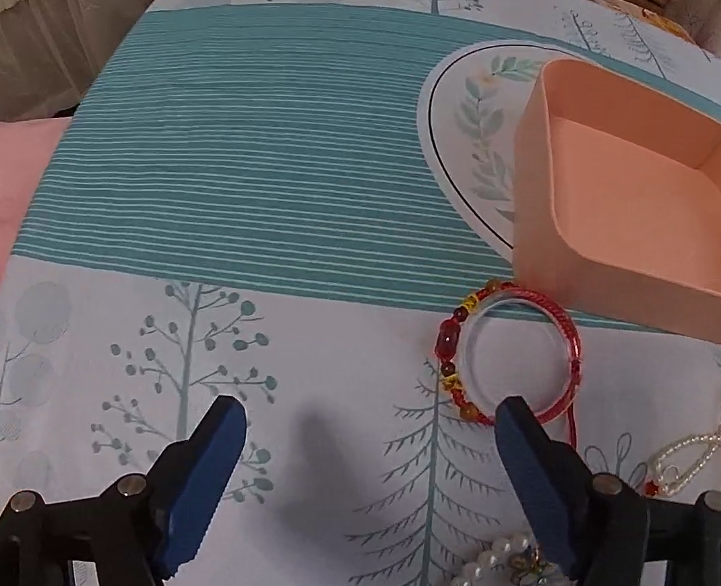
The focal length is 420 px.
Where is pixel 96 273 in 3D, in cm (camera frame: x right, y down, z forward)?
(-12.8, -0.9, 17.2)

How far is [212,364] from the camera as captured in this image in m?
0.16

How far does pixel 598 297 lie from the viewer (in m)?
0.15

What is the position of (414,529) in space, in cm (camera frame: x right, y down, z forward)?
(2.0, 8.9, 13.6)

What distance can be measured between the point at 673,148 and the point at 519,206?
5.41 inches

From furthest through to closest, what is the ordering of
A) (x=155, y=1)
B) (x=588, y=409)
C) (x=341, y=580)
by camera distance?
(x=155, y=1) > (x=588, y=409) > (x=341, y=580)

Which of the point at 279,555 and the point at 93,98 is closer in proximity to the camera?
the point at 279,555

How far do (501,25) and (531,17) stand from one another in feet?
0.13

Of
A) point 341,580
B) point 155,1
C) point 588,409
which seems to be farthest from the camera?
point 155,1

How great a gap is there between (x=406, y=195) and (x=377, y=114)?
0.06 meters

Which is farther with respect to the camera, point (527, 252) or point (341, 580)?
point (527, 252)

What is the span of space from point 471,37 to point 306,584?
323 mm

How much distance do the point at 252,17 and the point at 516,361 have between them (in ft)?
0.93

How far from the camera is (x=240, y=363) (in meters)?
0.16

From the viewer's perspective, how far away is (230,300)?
16.8 cm

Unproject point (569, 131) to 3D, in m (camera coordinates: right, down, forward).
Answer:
(0.121, -0.094, 0.207)

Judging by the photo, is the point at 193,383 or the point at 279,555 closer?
the point at 279,555

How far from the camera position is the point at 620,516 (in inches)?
2.26

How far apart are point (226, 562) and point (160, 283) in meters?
0.12

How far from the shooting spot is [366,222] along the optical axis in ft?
0.60

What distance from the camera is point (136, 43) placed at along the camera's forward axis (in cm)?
23.9

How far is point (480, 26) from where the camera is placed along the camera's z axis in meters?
0.25

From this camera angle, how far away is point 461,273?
0.573ft
